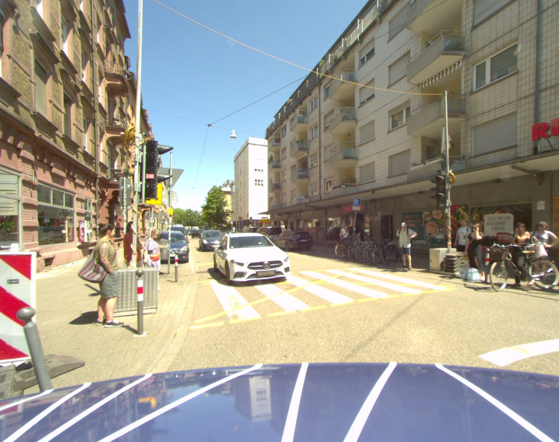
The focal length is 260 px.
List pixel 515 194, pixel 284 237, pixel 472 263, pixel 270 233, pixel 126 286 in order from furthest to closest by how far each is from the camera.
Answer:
pixel 270 233 → pixel 284 237 → pixel 515 194 → pixel 472 263 → pixel 126 286

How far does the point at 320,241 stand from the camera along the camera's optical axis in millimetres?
24160

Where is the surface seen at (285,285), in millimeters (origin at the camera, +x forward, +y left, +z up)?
(7541, -238, -1884)

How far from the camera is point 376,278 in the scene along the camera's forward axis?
857 cm

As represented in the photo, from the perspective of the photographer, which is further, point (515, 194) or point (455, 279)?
point (515, 194)

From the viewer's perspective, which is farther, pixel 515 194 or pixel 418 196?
pixel 418 196

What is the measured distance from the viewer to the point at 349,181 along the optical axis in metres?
20.6

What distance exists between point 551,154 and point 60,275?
13.2 m

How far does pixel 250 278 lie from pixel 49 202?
11057mm

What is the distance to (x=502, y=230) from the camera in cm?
961

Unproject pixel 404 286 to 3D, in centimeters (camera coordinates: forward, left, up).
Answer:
(731, -375, -194)

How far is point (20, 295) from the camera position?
6870 mm

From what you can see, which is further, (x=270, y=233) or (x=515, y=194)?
(x=270, y=233)

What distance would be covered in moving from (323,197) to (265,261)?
16.5 metres

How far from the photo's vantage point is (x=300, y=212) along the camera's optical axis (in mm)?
28083

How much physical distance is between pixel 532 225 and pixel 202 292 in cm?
1170

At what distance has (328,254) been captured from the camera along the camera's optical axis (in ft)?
53.3

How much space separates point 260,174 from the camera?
5198 cm

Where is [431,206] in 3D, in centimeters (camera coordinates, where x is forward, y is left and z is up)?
(1279, -797, 76)

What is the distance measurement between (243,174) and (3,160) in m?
48.9

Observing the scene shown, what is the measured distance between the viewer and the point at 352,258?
12.1 m

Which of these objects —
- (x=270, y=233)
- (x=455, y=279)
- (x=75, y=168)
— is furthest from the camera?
(x=270, y=233)

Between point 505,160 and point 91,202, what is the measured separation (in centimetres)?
1988
